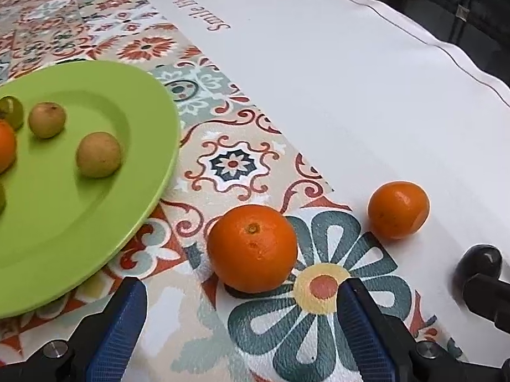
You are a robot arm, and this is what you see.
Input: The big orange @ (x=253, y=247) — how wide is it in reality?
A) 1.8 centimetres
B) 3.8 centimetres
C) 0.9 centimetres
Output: B
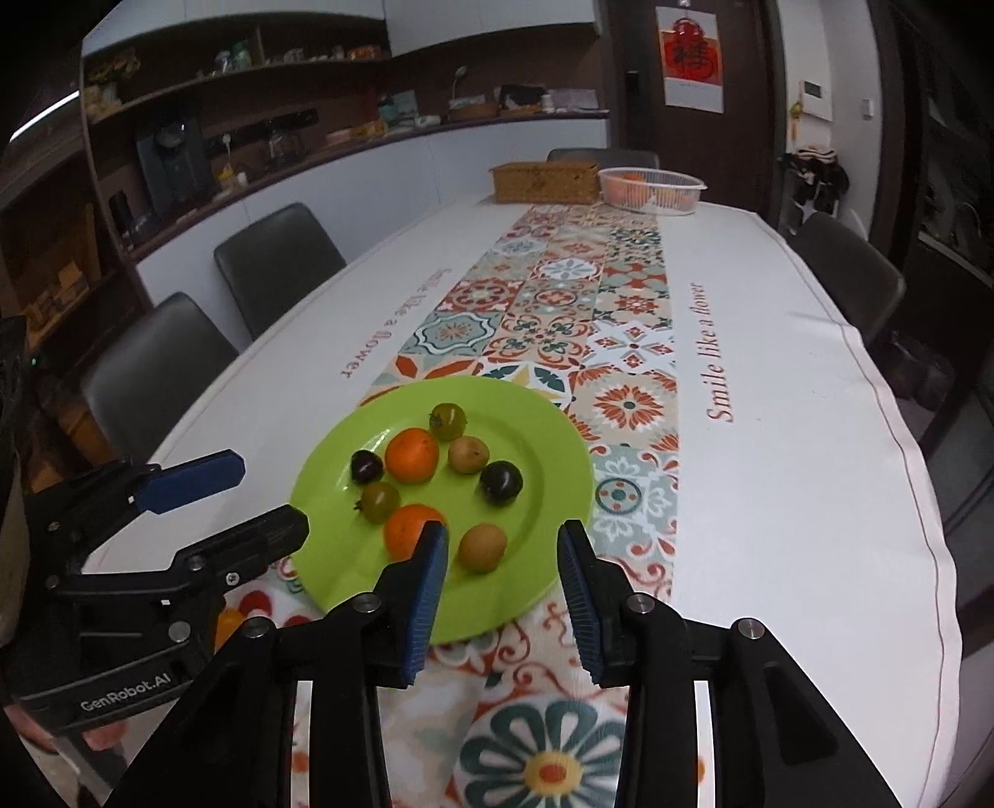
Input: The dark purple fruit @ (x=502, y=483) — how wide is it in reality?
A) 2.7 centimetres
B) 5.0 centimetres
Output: A
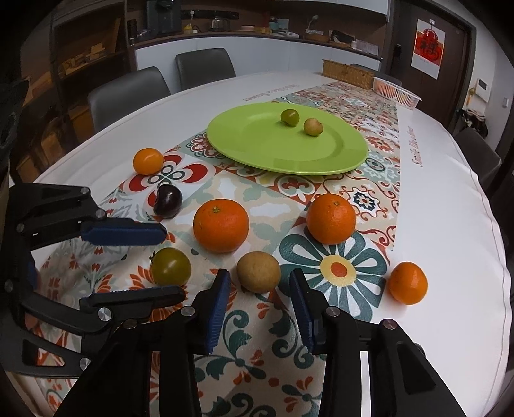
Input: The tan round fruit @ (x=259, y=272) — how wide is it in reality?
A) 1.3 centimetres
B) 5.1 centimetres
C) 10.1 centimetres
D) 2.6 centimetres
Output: D
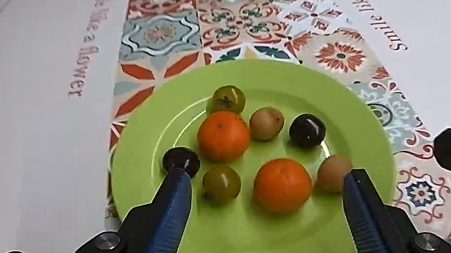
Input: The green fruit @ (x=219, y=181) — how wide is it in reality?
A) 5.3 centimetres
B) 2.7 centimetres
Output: B
